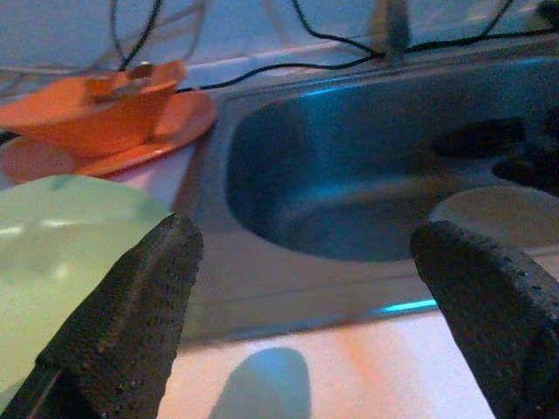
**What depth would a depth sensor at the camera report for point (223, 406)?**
~132 mm

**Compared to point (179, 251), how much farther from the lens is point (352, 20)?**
~443 mm

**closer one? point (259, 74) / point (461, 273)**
point (461, 273)

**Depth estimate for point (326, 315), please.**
~158 mm

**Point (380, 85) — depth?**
~486 mm

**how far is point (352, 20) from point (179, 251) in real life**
~552 mm

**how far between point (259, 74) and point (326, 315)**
~479 mm

